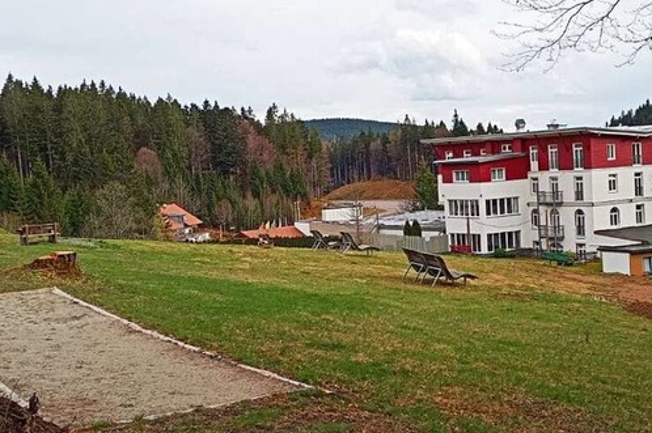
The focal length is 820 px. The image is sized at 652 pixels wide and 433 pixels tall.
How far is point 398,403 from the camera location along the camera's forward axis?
8312 millimetres

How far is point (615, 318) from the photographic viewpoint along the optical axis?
18473mm

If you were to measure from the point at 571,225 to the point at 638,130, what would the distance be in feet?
27.8

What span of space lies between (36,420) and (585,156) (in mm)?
50616

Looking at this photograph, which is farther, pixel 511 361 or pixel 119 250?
pixel 119 250

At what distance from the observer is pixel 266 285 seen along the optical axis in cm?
1787

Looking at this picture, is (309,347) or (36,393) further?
(309,347)

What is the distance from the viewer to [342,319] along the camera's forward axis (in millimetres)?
13505

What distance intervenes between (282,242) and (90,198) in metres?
18.3

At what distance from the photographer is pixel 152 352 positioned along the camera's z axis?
10301 millimetres

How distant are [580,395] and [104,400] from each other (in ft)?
17.4

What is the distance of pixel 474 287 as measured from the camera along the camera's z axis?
22.6 m

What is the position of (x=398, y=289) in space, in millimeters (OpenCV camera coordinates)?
(1775, 1797, 20010)

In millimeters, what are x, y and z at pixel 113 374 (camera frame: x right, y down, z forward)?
(-2431, 1811, 9213)

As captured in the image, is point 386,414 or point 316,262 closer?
point 386,414

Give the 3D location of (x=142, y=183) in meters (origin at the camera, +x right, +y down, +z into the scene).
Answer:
(-15.50, -2.76, 68.20)

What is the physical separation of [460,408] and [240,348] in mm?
3369

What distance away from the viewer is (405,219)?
71.1m

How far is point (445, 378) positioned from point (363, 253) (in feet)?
81.8

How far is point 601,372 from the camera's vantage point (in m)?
11.0

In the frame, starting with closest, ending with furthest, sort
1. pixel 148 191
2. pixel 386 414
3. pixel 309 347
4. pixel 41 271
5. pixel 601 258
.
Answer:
pixel 386 414 < pixel 309 347 < pixel 41 271 < pixel 601 258 < pixel 148 191

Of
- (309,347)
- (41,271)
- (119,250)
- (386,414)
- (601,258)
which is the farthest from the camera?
(601,258)

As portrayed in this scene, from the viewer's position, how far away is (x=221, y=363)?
32.1 ft
